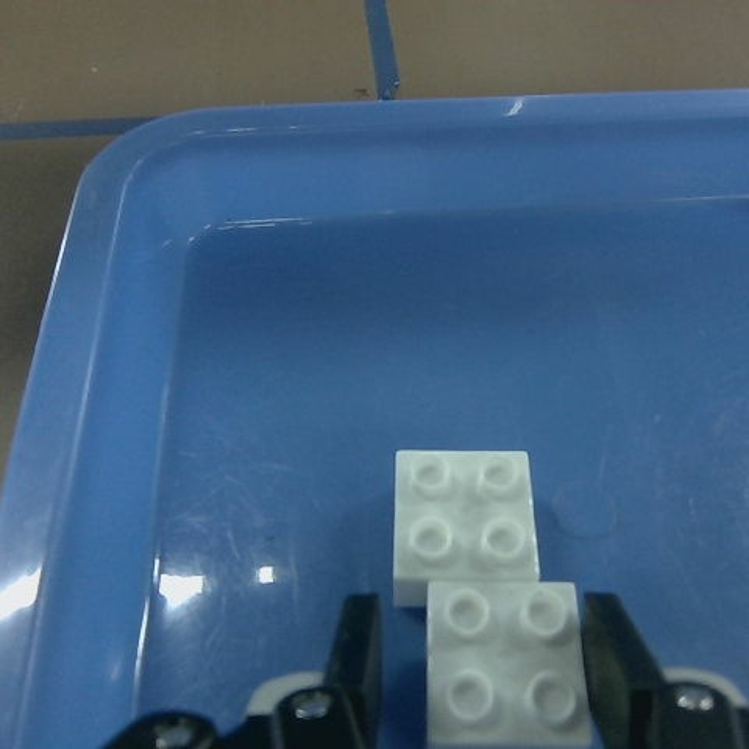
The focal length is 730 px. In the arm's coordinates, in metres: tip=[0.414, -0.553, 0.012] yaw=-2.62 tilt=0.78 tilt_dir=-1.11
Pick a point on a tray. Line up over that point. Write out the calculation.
Tray: at (654, 292)
Spot straight below the gripper: (480, 635)
Offset right in the picture ≈ 0.063 m
Offset up in the picture ≈ 0.111 m
Picture right, in the arm's axes = (cos(yaw), sin(yaw)) = (cos(-2.62), sin(-2.62)) = (-0.867, -0.498)
Picture up, in the arm's axes = (-sin(yaw), cos(yaw)) = (0.498, -0.867)
Move = offset right × picture right + offset up × picture up = 0.063 × (-0.867, -0.498) + 0.111 × (0.498, -0.867) = (0.001, -0.128) m
New position = tip + move = (0.414, -0.553) + (0.001, -0.128) = (0.415, -0.681) m
Distance to move = √(0.001² + (-0.128)²) = 0.128 m
Lined up before moving (within 0.02 m)? 0.128 ≥ 0.02, so no
